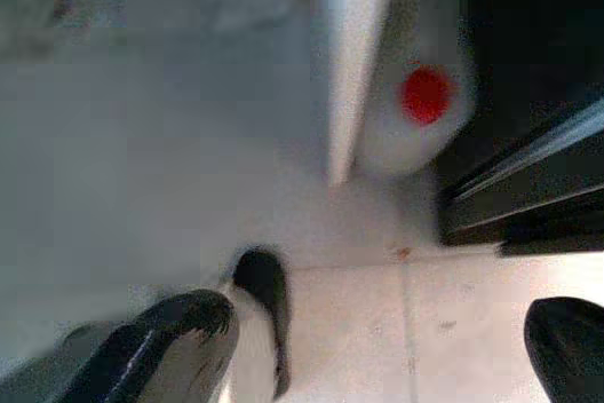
Any idea how wide the red cap is?
Options: 23 millimetres | 42 millimetres | 6 millimetres | 12 millimetres
-> 42 millimetres
Say the depth of the red cap.
Options: 380 millimetres | 133 millimetres | 643 millimetres | 225 millimetres
-> 380 millimetres
